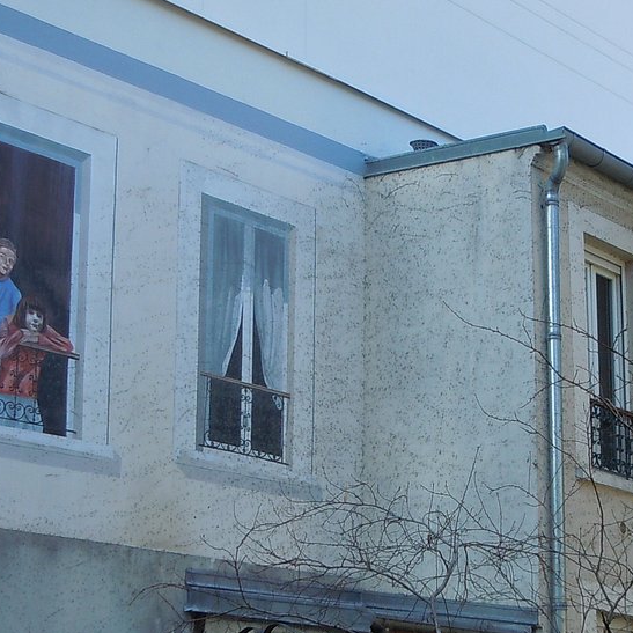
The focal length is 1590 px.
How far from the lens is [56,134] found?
460 inches

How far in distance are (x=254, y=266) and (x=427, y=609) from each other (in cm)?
309

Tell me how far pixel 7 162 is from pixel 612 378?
17.6 feet

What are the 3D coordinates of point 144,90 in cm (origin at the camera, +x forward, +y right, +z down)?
(1244, -130, -170)

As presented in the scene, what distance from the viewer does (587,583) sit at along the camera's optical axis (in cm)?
1244

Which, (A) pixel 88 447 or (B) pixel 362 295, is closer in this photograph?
(A) pixel 88 447

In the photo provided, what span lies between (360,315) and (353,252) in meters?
0.54

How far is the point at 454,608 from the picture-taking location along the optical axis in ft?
37.8

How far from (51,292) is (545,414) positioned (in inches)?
153

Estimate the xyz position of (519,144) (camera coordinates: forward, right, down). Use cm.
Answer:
(1299, 164, -139)

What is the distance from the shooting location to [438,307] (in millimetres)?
13267

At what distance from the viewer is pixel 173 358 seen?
12.0 metres

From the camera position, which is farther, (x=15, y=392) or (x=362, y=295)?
(x=362, y=295)

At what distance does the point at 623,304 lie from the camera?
45.7ft

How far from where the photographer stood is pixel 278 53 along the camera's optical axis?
44.7 ft

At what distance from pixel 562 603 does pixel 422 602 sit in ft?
3.70

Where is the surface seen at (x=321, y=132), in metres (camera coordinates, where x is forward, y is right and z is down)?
(13.88, 0.05, -1.57)

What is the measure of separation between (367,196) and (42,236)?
358 centimetres

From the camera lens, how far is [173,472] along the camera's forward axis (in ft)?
38.4

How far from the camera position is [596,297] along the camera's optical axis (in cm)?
1373
